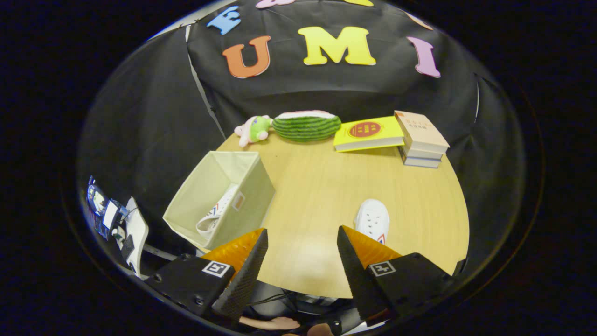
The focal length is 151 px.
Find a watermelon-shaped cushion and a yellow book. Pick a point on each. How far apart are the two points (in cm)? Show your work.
Watermelon-shaped cushion: pixel (306, 124), depth ≈ 56.2 cm
Yellow book: pixel (369, 133), depth ≈ 51.4 cm
Difference across the image ≈ 24.5 cm
Depth difference = 56.2 - 51.4 = 4.8 cm
Straight-line distance = √(difference across the image² + depth difference²) = √(24.5² + 4.8²) = 25.0 cm
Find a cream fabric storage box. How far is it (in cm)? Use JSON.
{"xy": [254, 187], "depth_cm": 37.2}
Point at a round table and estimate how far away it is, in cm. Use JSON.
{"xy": [326, 187], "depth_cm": 46.8}
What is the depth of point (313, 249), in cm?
32.0
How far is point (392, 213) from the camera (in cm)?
35.5
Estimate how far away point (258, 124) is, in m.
0.64
